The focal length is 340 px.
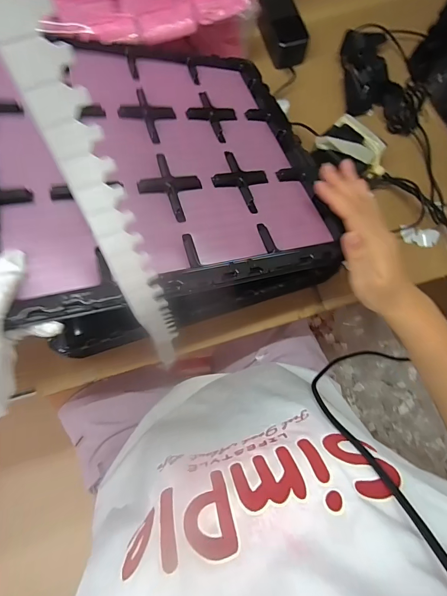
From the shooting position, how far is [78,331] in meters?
0.39

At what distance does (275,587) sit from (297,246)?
256 millimetres

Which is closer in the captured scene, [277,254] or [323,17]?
[277,254]

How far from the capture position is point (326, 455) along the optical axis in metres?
0.28

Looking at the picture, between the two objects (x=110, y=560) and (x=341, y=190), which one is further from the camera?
(x=341, y=190)

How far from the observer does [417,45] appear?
0.53 m

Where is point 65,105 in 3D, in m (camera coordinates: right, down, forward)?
(-0.082, -0.100, 0.162)

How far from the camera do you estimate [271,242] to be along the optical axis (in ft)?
1.14

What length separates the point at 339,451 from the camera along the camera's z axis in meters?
0.29

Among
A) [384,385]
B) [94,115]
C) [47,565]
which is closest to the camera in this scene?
[94,115]

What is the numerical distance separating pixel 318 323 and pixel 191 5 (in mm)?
856

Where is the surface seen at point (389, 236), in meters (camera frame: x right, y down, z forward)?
(0.165, -0.065, 0.351)

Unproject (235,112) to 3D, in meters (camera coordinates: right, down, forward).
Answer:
(0.015, -0.240, 0.418)

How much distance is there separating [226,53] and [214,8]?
8.2cm

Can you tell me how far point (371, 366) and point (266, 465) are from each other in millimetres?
742

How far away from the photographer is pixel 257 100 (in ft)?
1.44

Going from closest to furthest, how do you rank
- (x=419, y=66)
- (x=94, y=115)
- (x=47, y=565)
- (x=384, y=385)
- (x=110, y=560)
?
1. (x=110, y=560)
2. (x=94, y=115)
3. (x=419, y=66)
4. (x=47, y=565)
5. (x=384, y=385)

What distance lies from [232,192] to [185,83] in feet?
0.59

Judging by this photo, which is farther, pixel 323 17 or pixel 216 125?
pixel 323 17

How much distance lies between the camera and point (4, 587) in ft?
1.79

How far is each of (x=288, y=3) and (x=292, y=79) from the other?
13.7cm

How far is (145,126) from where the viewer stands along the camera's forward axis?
36.4cm

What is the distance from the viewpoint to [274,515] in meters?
0.26
